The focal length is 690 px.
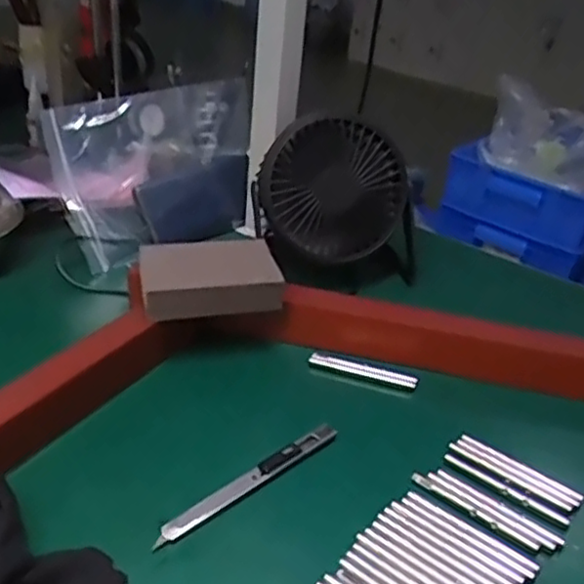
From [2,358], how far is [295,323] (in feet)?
0.785

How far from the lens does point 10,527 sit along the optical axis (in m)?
0.334

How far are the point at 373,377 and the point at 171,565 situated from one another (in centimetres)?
20.1

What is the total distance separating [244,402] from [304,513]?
4.29 inches

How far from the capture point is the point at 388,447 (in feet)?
1.441

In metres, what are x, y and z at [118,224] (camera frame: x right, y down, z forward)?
(-0.157, -0.062, 0.624)

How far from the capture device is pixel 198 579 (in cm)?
34.4

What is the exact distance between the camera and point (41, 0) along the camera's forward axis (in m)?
0.763

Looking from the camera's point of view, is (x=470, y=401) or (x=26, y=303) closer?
(x=470, y=401)

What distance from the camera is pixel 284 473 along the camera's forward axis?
407 mm

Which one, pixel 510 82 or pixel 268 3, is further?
pixel 510 82

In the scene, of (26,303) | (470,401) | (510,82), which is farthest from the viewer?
(510,82)

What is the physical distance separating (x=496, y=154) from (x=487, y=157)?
5.0cm

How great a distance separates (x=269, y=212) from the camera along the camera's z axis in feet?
1.906

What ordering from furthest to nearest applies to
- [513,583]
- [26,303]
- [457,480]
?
[26,303] > [457,480] > [513,583]

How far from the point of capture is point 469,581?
1.145 ft

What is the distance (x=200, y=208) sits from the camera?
703mm

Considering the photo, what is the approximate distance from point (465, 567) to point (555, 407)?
0.165 meters

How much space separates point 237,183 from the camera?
2.281ft

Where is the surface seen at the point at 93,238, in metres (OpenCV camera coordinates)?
(-0.175, -0.047, 0.605)

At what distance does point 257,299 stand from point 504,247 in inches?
41.69

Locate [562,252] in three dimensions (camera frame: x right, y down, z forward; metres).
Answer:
(0.521, -0.076, 1.321)
